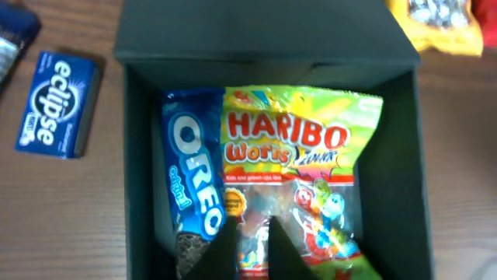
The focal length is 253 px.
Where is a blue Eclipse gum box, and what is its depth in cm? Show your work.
Location: (57, 105)
Edge pixels: (48, 155), (72, 54)
Span in pixels = sqrt((72 - 48)^2 + (155 - 54)^2) = 104 px
Actual span: about 7.7 cm
Depth = focal length * actual span / span in pixels = 253 * 7.7 / 104 = 18.7 cm
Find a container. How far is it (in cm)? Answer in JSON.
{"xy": [396, 156], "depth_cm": 19.6}
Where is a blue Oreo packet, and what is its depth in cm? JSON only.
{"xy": [190, 203], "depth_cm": 17.4}
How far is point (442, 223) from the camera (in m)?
0.267
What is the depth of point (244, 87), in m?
0.206
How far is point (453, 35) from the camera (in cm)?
25.4
